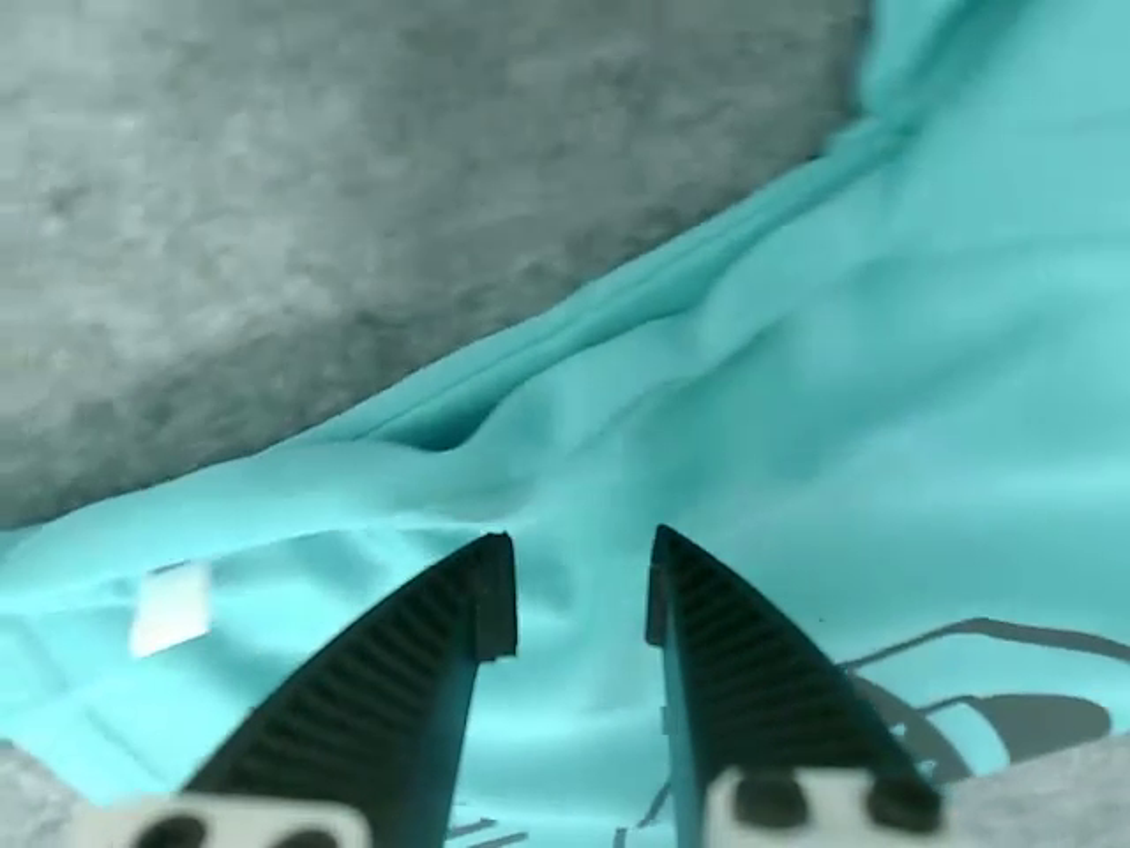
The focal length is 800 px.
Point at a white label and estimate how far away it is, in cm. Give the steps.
Position in the image: (170, 606)
Edges: (170, 567), (170, 647)
Size in the image = 647 − 567 = 80 px
Actual size ≈ 1.3 cm
Distance = focal length × actual size / size in the image = 800 × 1.3 / 80 = 13.0 cm
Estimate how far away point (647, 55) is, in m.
0.119
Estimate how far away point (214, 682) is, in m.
0.154
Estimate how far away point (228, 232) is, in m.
0.128
